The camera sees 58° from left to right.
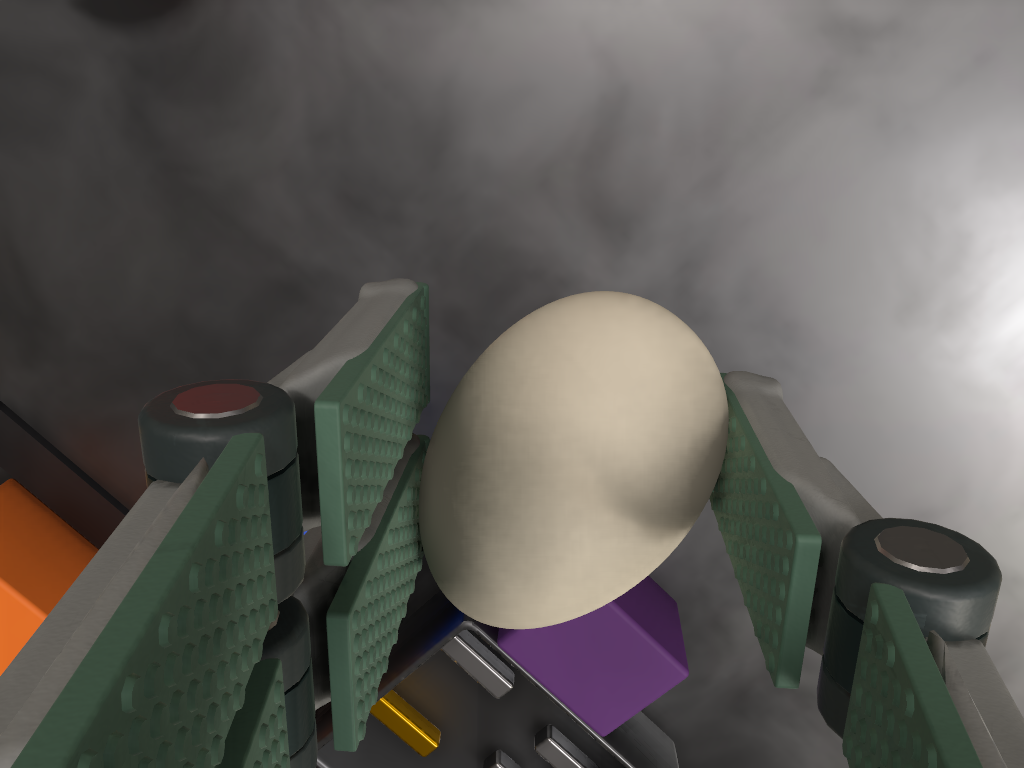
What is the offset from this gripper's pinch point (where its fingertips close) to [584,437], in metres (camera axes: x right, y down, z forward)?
(0.002, -0.008, -0.022)

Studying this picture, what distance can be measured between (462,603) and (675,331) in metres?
0.066

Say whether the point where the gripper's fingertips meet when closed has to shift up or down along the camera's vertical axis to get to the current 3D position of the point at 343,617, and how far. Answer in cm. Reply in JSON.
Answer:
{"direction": "down", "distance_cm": 1.8}

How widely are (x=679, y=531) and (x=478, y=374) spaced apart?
47mm

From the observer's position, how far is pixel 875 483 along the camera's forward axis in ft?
1.100

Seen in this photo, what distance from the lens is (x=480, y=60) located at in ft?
0.962

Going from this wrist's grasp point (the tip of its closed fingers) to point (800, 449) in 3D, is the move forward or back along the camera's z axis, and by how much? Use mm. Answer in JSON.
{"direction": "back", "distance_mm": 21}

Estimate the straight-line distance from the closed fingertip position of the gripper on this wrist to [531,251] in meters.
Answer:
0.152

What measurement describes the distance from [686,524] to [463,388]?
0.049 m

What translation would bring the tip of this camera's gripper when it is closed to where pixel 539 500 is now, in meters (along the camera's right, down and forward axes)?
(-0.006, 0.003, -0.020)

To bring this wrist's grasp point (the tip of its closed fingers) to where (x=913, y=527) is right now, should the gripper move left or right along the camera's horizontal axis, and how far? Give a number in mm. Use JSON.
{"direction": "right", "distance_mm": 45}

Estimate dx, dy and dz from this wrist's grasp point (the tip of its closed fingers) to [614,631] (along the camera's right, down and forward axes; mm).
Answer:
(25, 68, 137)

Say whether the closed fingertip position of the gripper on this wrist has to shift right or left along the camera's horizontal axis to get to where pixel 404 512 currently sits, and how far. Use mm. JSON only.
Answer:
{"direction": "left", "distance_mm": 31}

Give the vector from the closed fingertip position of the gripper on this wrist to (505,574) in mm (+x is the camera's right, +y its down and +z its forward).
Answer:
(-12, 17, -13)

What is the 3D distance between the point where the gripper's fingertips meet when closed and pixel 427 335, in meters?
0.041

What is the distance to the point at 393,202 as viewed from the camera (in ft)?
1.020

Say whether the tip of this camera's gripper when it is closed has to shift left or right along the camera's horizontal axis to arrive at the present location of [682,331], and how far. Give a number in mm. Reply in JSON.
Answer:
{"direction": "right", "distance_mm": 20}

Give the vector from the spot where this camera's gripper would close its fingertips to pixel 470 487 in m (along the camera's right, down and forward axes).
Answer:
(-0.018, 0.002, -0.011)

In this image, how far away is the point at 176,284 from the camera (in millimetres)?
326

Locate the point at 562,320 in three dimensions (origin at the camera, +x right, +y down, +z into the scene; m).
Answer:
(0.009, -0.011, 0.165)
